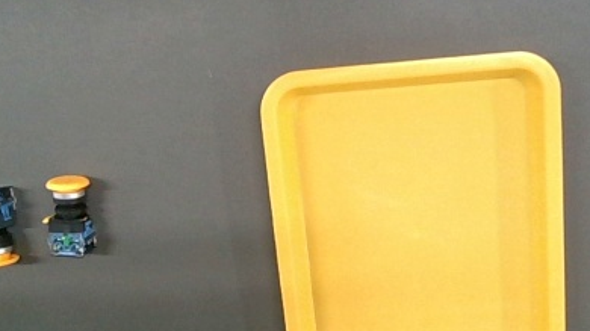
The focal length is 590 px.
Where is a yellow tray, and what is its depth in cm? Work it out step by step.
Pixel: (419, 225)
Edge pixels: (276, 245), (563, 222)
Size in pixels = √((563 - 276)² + (245 - 222)²) = 288 px
Real size ≈ 26.5 cm
Depth = focal length × real size / size in pixels = 590 × 26.5 / 288 = 54.3 cm
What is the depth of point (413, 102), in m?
0.544
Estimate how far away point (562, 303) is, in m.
0.544
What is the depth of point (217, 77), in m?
0.557
